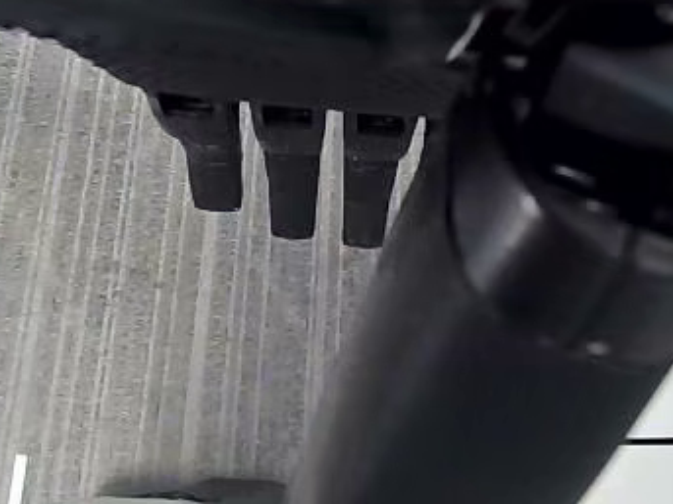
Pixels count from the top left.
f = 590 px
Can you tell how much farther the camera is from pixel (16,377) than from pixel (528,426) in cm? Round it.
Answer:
56 cm.
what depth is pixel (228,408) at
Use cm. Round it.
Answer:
62 cm.
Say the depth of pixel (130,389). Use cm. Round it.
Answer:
62 cm.
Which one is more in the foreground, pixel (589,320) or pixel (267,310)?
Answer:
Pixel (589,320).
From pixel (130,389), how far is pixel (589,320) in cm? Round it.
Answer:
62 cm.
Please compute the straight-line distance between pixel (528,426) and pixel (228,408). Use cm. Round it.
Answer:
59 cm.
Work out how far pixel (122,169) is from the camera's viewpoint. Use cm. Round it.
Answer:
66 cm.
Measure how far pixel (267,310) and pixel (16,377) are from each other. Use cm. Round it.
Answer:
25 cm.
